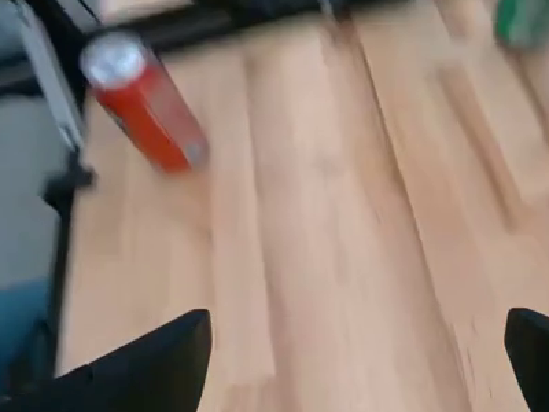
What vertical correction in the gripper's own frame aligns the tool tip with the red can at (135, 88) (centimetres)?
up 5 cm
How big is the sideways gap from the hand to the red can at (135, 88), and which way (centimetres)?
left 16 cm
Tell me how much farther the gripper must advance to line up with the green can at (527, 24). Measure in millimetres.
~387 mm
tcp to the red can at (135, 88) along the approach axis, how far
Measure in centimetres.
~29 cm
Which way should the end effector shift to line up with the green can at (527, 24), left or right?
right
